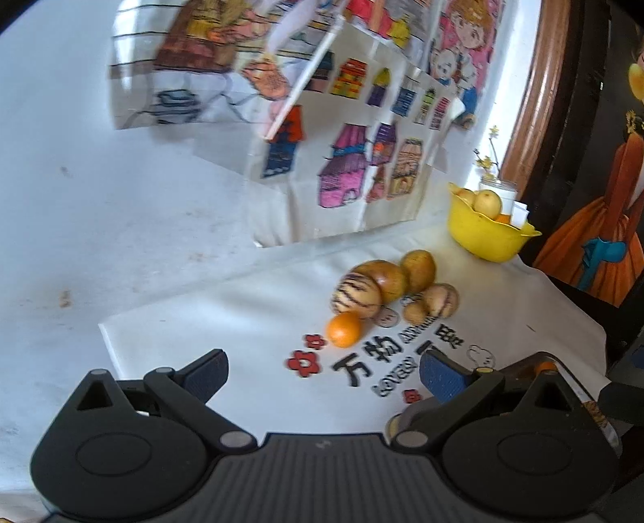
### If you stretched a string from the point at <384, 39> straight to the striped melon @ <356, 298>, how long would it be? Report lengths in mm.
311 mm

### depth check: the white printed cloth @ <504, 319> beyond the yellow bowl @ <487, 238>? Reply YES or NO.
NO

### What is the distance between the camera and the striped melon @ <356, 298>? Report lengths in mm.
298 mm

### How far are the yellow bowl @ <487, 238> and the white printed cloth @ <504, 319> from each other? Report lengths in mm.
173 mm

### How distant is the point at <93, 173> from the point at <263, 317>? Report lengths in mm.
214 mm

### the depth at the point at <559, 173>? Report lengths in mm.
660 mm

